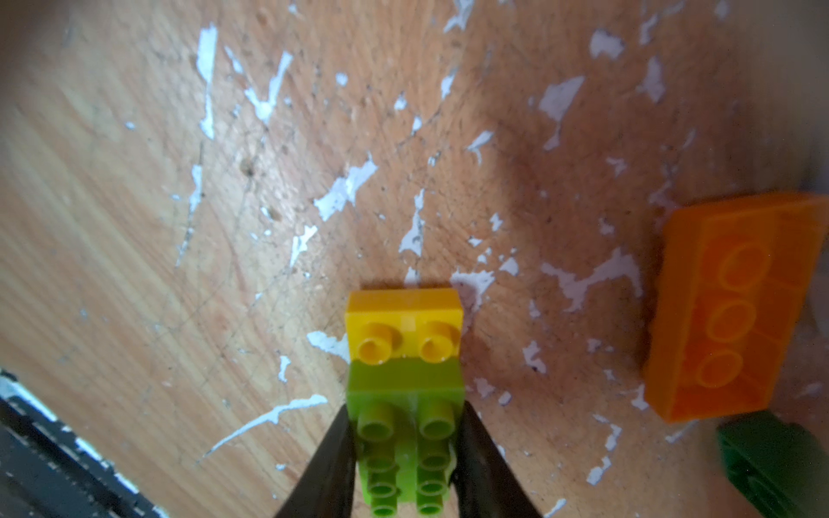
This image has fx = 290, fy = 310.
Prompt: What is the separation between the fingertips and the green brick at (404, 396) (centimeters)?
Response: 2.3

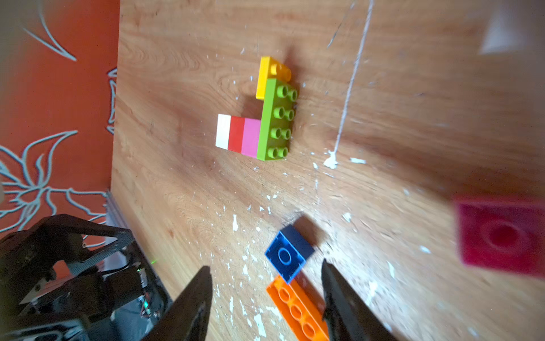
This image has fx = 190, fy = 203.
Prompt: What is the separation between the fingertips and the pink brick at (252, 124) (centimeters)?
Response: 11.6

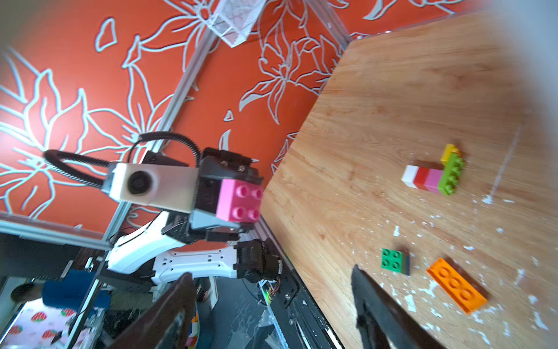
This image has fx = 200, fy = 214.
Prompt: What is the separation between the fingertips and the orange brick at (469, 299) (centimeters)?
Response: 34.8

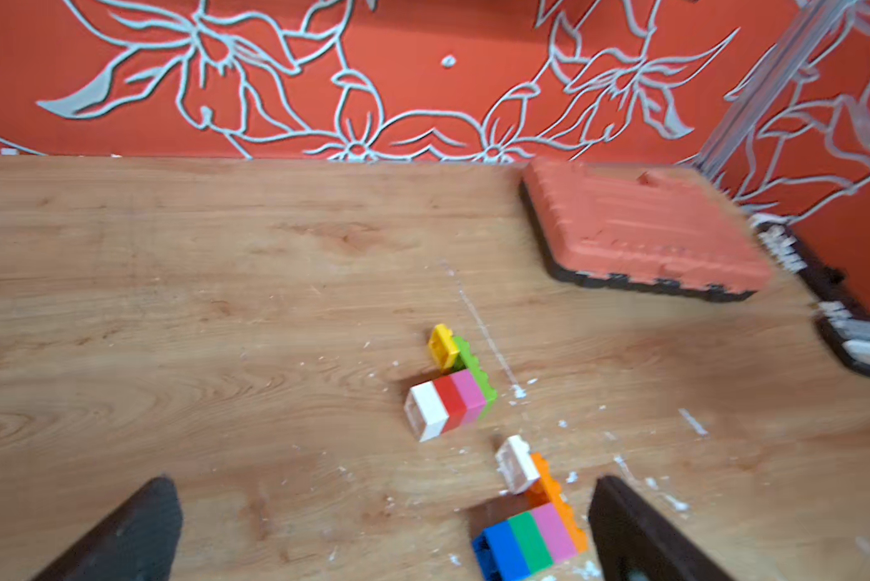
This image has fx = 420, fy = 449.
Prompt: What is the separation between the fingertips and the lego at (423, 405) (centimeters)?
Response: 25.1

